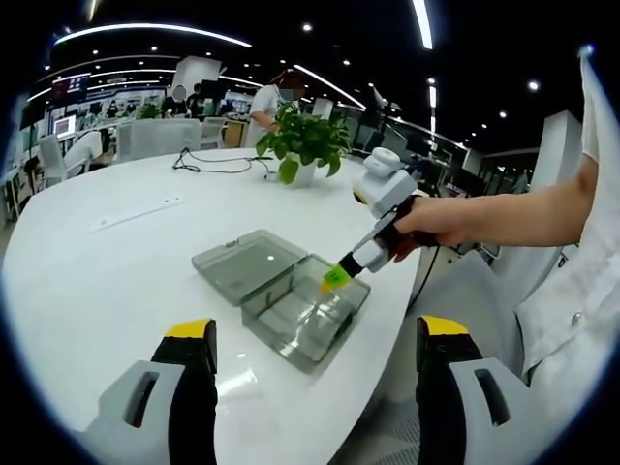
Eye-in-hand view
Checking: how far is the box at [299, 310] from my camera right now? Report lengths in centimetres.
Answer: Depth: 28.4 cm.
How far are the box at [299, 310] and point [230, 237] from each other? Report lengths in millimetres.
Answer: Looks like 210 mm.
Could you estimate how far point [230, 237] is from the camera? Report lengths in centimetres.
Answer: It's about 38.9 cm away.
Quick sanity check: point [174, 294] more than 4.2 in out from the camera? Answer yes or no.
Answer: Yes
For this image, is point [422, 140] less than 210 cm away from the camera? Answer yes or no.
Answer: No
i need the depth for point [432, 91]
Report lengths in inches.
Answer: 124.4 in or so.
